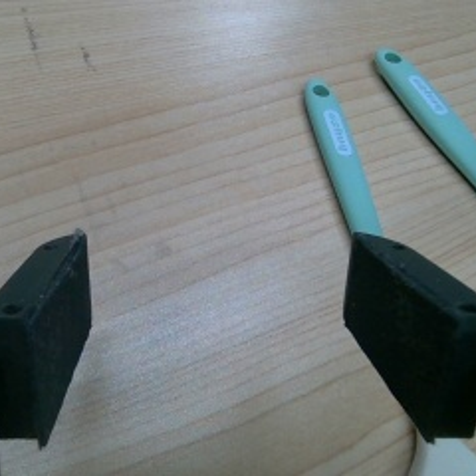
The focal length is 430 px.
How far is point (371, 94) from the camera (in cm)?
20.2
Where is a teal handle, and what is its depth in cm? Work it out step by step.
Position in the image: (330, 127)
Endpoints: (326, 164), (356, 154)
Apparent size = √((356 - 326)² + (164 - 154)²) = 32 px
True size ≈ 1.3 cm
Distance from the camera = focal length × true size / apparent size = 430 × 1.3 / 32 = 17.5 cm
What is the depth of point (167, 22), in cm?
20.9
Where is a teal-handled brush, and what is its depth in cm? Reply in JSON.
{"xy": [421, 100], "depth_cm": 19.2}
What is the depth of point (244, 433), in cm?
13.0
